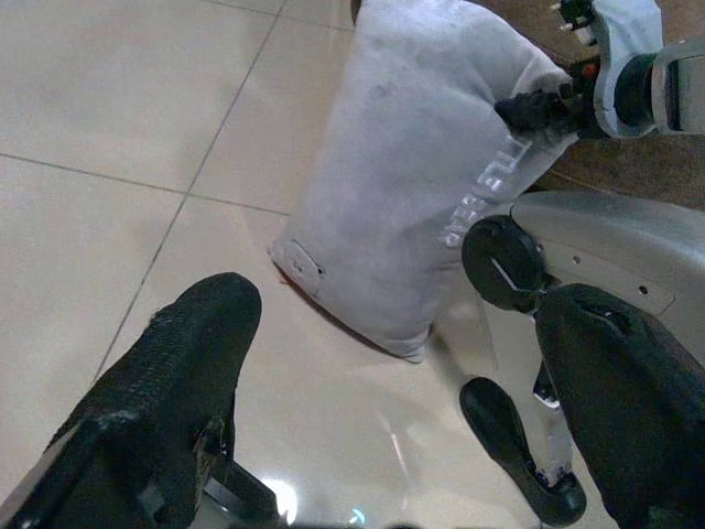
Identify the one closer to the camera: the spot at pixel (639, 381) or the spot at pixel (294, 39). Tell me briefly. Answer: The spot at pixel (639, 381) is closer to the camera.
Identify the one closer to the camera: the spot at pixel (400, 289) or the spot at pixel (205, 98). Tell me briefly. Answer: The spot at pixel (400, 289) is closer to the camera.
Identify the one closer to the camera: the spot at pixel (116, 341) or the spot at pixel (550, 50). Tell me briefly. Answer: The spot at pixel (550, 50) is closer to the camera.
How long would a straight line from the spot at pixel (400, 289) to the spot at pixel (639, 381) be, in centimeters? Tell me briefly. Answer: Looks like 47.5 centimeters.
Let me check the distance from the spot at pixel (116, 341) to the spot at pixel (205, 98). (Unit: centimeters) Tell me briefly. Answer: Best guess: 48.8 centimeters.
please estimate depth for the spot at pixel (117, 96)
(Unit: centimeters) Tell me briefly. Answer: Estimated at 82.3 centimeters.
